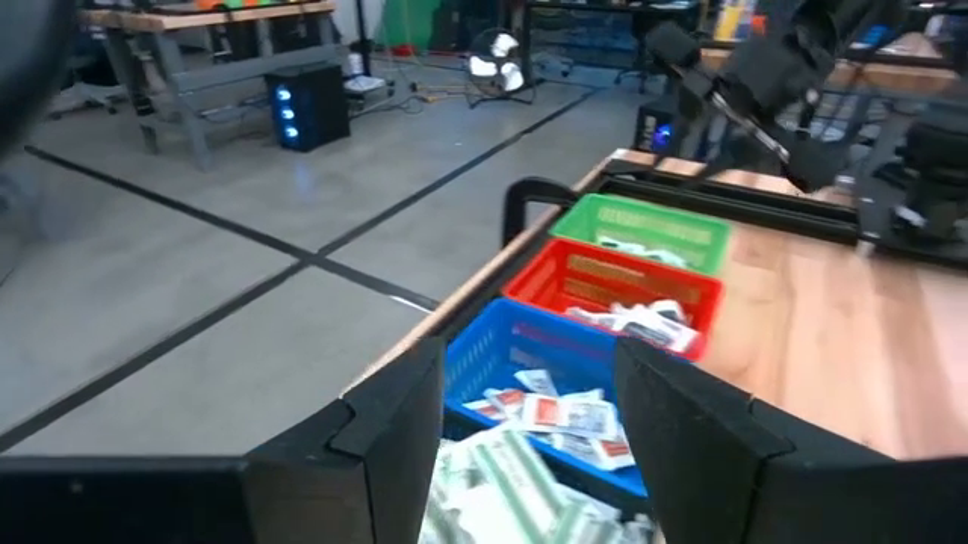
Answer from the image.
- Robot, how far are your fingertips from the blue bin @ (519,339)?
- about 0.277 m
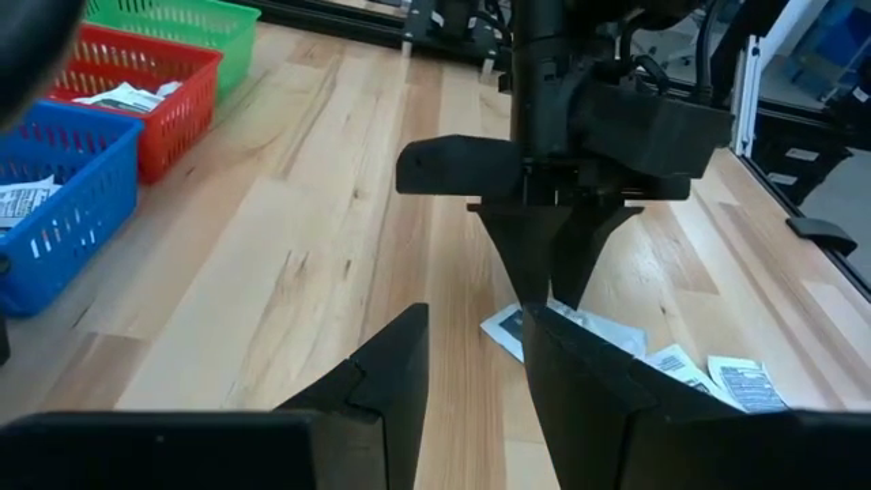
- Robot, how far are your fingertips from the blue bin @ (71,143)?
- about 0.278 m
